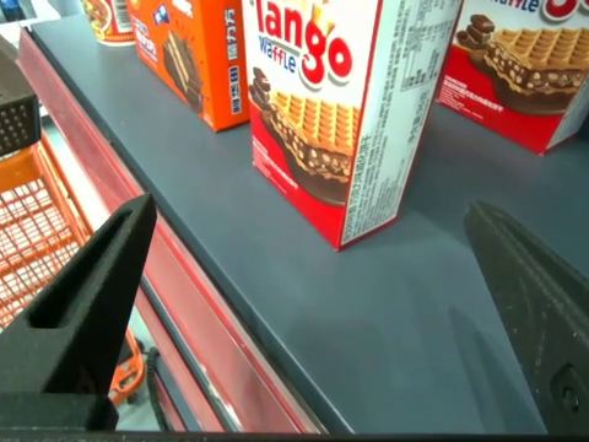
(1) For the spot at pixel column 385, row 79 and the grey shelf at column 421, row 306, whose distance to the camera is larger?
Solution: The grey shelf at column 421, row 306
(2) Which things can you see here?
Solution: I can see two red and white Tango waffle boxes, an orange snack box, part of a red and yellow container, a grey surface with a red edge, an orange grid like a basket, and dark gripper jaws.
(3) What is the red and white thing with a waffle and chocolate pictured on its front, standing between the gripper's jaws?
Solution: It's a box of Tango Waffle snacks.
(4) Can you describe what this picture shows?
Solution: A gripper's dark jaws are open over a grey surface with a red edge, where red and orange snack boxes stand, and an orange basket-like grid is visible off to the left.
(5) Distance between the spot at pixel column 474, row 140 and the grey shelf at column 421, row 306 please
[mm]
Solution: Around 170 mm
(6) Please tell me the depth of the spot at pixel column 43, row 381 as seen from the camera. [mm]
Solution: Around 64 mm
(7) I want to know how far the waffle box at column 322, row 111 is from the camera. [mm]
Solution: Around 209 mm
